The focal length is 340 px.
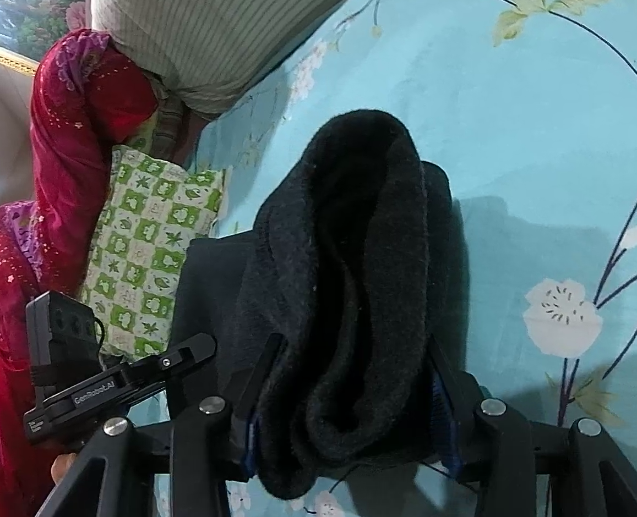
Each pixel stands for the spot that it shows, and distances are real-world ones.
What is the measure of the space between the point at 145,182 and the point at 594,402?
57.3 cm

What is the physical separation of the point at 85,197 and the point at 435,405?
57.0 centimetres

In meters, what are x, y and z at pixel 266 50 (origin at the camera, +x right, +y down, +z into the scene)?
(-0.069, -0.253, 0.354)

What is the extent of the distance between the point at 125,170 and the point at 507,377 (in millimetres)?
571

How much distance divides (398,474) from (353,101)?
235mm

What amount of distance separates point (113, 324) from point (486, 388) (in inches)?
20.12

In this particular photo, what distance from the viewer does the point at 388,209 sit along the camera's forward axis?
93mm

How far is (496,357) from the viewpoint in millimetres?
116

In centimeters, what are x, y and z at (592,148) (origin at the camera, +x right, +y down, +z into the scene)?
(10.7, -4.4, 9.6)

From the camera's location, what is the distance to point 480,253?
0.135m

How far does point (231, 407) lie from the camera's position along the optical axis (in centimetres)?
7.8

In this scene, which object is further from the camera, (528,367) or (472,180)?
(472,180)

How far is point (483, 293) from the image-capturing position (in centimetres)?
13.0

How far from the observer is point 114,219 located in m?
0.469

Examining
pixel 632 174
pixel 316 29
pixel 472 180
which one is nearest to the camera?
pixel 632 174

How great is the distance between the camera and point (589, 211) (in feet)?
0.316

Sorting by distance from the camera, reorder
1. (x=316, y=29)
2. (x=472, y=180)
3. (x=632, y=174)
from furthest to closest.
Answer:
(x=316, y=29) > (x=472, y=180) > (x=632, y=174)

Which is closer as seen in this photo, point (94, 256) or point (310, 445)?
point (310, 445)

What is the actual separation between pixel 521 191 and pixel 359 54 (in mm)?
168

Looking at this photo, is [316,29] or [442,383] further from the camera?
[316,29]

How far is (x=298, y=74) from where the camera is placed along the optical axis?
1.004 ft

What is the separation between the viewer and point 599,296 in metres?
0.088

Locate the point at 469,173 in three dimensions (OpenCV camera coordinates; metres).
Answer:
(0.070, -0.040, 0.145)
